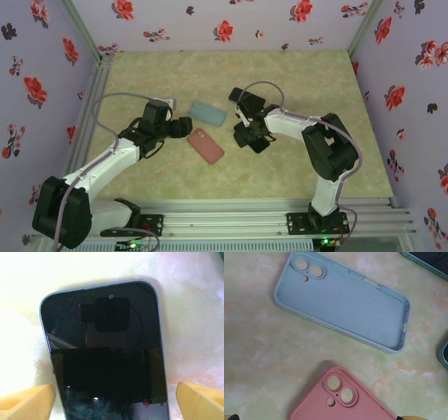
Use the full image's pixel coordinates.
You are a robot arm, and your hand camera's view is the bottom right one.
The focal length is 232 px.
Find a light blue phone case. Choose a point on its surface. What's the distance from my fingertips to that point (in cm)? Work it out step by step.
Where the fingertips would meet: pixel (317, 412), depth ≈ 9.5 cm
Light blue phone case: pixel (344, 299), depth ≈ 25.2 cm
Forward = object depth - fingertip depth = 25.2 - 9.5 = 15.7 cm
Right of the fingertips ≈ 3.1 cm
Down from the fingertips ≈ -7.4 cm
Distance = sqrt(forward^2 + right^2 + down^2) = sqrt(15.7^2 + 3.1^2 + (-7.4)^2) = 17.6 cm
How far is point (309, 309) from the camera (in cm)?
23.7
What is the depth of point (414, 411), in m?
0.243
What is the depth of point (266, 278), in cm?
23.5
